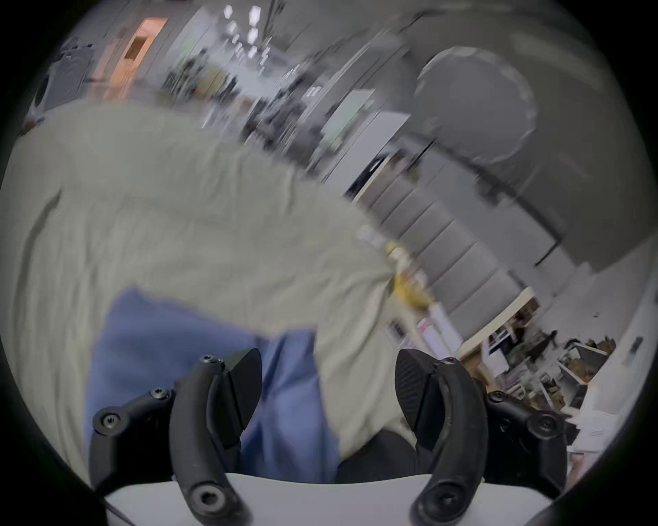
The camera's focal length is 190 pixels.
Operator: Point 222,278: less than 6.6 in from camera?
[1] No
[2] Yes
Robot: 1
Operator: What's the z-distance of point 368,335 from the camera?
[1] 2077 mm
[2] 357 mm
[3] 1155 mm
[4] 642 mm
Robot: 2
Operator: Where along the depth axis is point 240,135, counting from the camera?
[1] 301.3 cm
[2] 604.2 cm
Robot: 1
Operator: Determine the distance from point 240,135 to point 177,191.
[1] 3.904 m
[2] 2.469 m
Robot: 1
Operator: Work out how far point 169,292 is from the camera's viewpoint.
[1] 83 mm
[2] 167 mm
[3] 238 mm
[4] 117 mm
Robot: 2
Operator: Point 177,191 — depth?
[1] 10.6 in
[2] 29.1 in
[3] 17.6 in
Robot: 1
